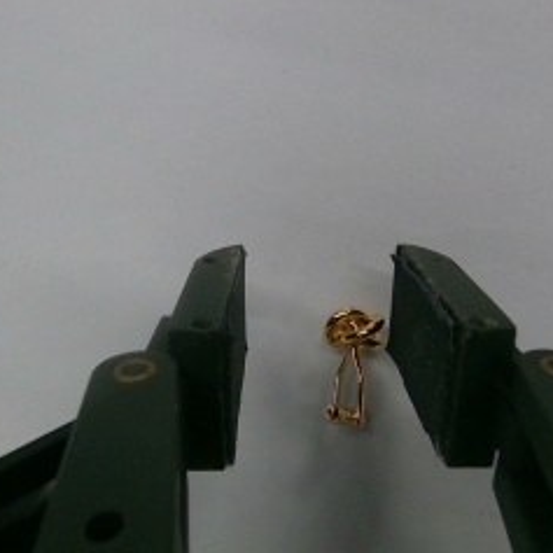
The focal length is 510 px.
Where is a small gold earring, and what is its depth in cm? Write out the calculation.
Position in the image: (355, 325)
Edge pixels: (342, 424), (356, 308)
Size in the image = sqrt((356 - 342)^2 + (424 - 308)^2) = 117 px
Physical size ≈ 2.6 cm
Depth = focal length * physical size / size in the image = 510 * 2.6 / 117 = 11.3 cm
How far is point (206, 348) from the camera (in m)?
0.071
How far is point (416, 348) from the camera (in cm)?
8.2
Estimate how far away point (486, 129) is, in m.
0.121
